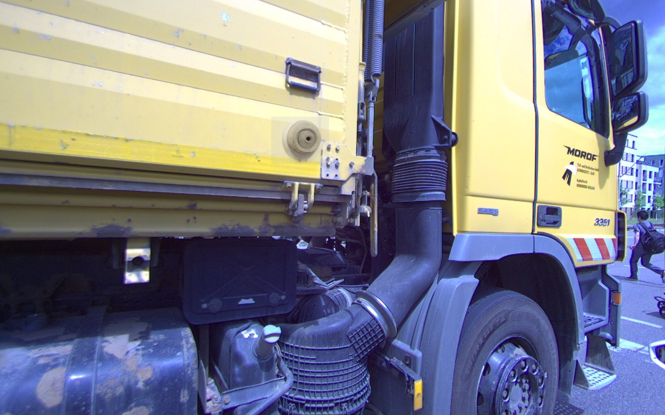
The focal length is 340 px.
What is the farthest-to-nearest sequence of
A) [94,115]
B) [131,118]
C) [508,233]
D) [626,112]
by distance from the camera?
1. [626,112]
2. [508,233]
3. [131,118]
4. [94,115]

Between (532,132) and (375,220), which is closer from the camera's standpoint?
(532,132)

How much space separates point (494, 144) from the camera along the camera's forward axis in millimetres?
1598

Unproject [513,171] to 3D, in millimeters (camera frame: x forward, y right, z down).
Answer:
(1608, 839, -174)

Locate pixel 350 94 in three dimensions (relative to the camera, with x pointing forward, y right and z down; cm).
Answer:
(120, 5, -39)

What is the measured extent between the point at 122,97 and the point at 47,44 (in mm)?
224

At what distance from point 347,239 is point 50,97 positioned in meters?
1.97

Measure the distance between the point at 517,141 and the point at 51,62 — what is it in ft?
6.00

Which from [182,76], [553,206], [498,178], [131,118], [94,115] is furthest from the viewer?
[553,206]

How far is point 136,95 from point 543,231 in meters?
2.09

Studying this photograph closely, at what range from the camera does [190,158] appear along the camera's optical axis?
4.26 feet

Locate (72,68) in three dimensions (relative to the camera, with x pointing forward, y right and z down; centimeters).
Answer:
(106, -82, -42)

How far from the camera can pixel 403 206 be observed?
168cm

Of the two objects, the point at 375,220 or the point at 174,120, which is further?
the point at 375,220

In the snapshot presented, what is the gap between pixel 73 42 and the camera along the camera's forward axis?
1.06 m

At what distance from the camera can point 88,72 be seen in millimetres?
1086

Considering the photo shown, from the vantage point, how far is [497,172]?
162 cm

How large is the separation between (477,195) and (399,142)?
1.55 feet

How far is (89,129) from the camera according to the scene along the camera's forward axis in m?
1.10

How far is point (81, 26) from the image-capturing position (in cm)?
108

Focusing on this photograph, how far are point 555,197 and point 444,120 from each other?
973 millimetres

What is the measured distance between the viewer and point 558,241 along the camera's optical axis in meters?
2.03

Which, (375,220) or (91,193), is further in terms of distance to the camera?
(375,220)
